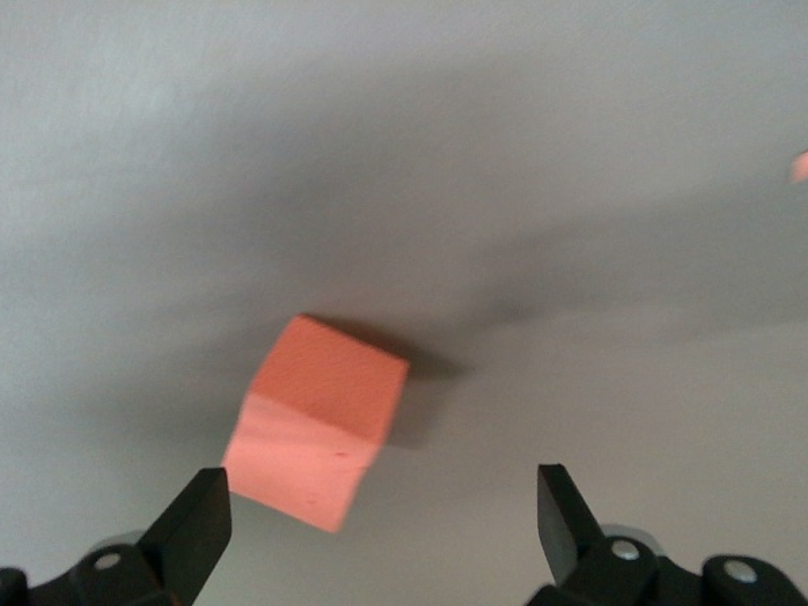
| fingertips to the orange block at (x=317, y=410) | 6cm |
